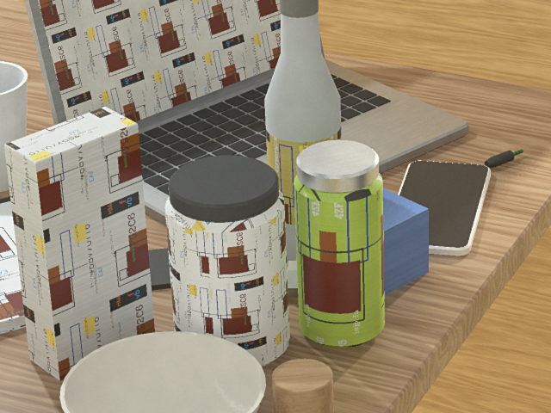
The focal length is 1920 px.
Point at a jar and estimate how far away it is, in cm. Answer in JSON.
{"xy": [229, 254], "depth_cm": 136.8}
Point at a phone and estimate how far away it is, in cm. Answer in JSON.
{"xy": [448, 201], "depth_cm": 162.7}
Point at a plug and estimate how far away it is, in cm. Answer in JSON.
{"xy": [502, 158], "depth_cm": 169.4}
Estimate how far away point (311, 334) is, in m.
1.448
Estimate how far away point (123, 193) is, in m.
1.399
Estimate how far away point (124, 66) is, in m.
1.744
